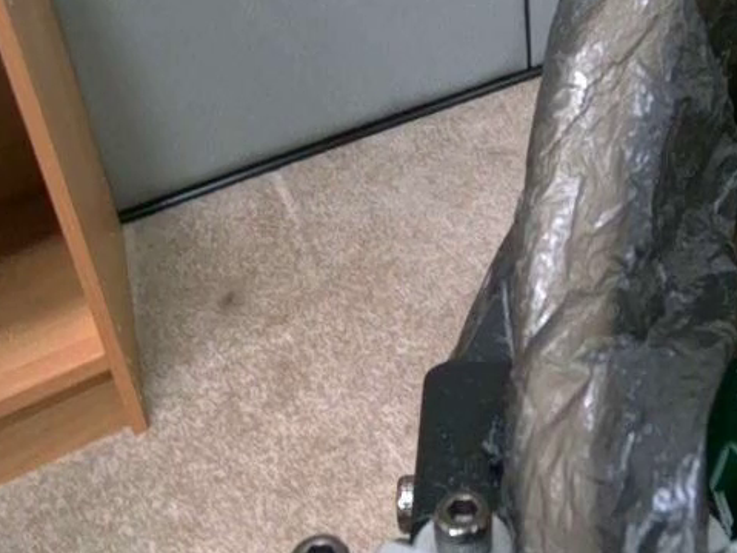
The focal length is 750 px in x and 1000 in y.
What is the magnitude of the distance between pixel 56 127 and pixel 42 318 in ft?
0.542

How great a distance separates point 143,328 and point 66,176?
19.8cm

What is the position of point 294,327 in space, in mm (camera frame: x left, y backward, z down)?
(67, -721, 36)

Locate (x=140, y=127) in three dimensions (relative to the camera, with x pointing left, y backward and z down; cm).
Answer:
(24.8, -87.2, -12.4)

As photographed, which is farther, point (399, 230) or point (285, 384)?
point (399, 230)

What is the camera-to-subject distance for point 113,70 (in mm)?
839

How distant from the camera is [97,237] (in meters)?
0.665

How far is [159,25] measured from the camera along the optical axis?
828 mm

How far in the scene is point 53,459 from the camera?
66.7 centimetres

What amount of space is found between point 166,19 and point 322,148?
21.0 centimetres

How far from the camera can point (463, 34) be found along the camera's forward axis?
36.41 inches

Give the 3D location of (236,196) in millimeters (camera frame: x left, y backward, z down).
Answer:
(149, -897, -69)

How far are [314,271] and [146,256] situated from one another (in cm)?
19.7

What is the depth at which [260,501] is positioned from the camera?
583 millimetres

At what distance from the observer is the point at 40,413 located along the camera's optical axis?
65.7cm

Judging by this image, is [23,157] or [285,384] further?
[23,157]

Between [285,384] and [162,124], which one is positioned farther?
[162,124]

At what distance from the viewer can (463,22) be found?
3.013 feet

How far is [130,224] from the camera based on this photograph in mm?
894

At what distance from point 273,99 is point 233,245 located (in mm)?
146

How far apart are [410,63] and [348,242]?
0.729ft
